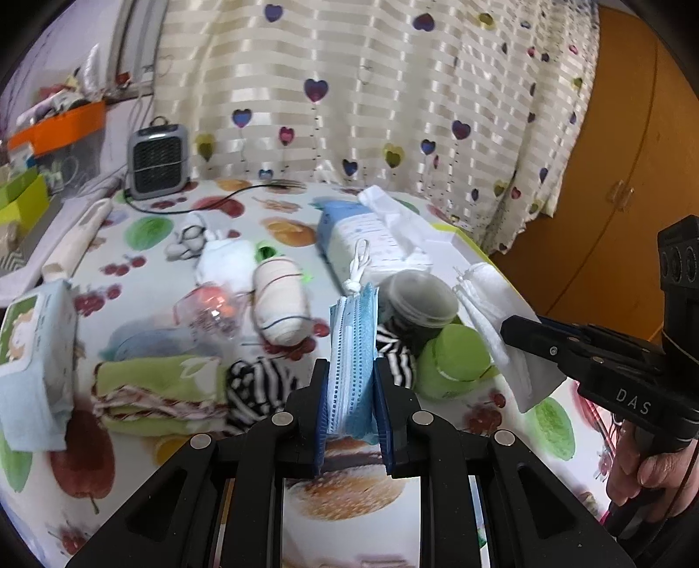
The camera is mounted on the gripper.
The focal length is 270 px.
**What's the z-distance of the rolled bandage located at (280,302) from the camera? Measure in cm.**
Roughly 21.9 centimeters.

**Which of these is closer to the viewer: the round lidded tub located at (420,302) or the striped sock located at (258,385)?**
The nearer one is the striped sock.

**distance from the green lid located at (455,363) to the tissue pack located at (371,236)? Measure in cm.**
approx 15.4 centimeters

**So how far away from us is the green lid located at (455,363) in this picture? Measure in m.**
Roughly 0.192 meters from the viewpoint.

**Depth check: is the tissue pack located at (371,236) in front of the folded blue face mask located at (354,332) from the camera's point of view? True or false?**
False

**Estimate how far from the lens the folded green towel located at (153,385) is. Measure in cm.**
The camera is 14.0 centimeters from the folded green towel located at (153,385).

